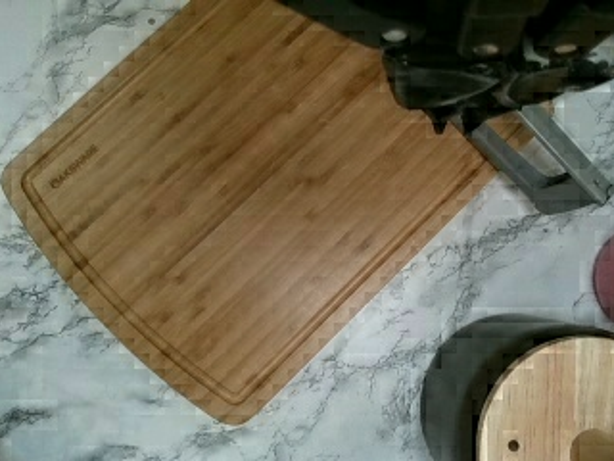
Q: Looking at this photo, what's the depth of the spot at pixel (106, 202)? Reply in plain English.
A: Roughly 20.3 inches from the viewpoint.
Q: Check whether the camera can see a wooden lid.
A: Yes.
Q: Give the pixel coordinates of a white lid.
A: I don't see any white lid in this image.
